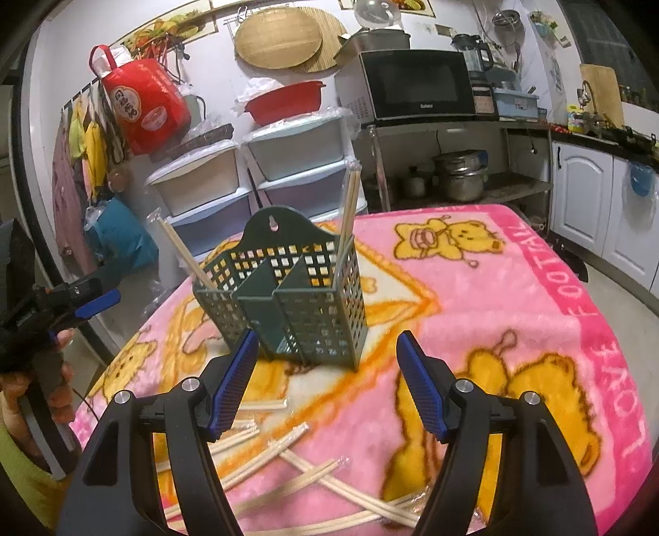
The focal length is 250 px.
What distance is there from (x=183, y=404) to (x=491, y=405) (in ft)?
0.34

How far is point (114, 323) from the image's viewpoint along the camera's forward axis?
1078mm

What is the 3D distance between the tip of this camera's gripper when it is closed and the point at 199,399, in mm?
75

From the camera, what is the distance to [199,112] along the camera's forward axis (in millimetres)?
833

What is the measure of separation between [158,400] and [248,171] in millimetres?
834

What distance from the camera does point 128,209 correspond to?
85.1cm

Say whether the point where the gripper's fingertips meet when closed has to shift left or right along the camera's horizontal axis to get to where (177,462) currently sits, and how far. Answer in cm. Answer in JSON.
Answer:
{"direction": "left", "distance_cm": 3.9}

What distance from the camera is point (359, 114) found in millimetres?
807

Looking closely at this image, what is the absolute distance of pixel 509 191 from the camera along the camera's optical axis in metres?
0.98

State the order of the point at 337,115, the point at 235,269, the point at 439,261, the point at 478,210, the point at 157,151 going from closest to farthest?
the point at 235,269 < the point at 439,261 < the point at 478,210 < the point at 337,115 < the point at 157,151

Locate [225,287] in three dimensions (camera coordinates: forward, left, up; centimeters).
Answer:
(30.8, 13.1, -2.0)

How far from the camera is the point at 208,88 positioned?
800 mm

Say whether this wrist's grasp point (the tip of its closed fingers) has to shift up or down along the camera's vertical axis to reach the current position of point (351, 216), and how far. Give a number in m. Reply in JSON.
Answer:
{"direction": "up", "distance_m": 0.089}

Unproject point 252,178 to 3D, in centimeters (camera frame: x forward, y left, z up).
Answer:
(78.9, 25.0, 31.4)

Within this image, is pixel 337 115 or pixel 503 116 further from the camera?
pixel 503 116

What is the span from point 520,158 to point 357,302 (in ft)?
5.57

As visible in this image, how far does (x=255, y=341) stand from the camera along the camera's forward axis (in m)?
0.11

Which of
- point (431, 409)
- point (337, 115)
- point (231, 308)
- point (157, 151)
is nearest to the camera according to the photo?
point (431, 409)

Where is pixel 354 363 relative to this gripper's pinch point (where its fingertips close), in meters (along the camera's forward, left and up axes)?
(0.116, -0.027, -0.058)

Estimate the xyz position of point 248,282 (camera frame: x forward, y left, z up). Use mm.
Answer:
(263, 84, -12)

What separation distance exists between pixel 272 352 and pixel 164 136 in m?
0.93

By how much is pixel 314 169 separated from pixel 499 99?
0.98m

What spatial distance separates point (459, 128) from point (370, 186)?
0.47 metres

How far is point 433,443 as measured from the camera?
0.16 m

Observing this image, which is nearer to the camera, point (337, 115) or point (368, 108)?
point (337, 115)

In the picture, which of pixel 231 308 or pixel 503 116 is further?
pixel 503 116

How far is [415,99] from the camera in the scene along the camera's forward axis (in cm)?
66.8
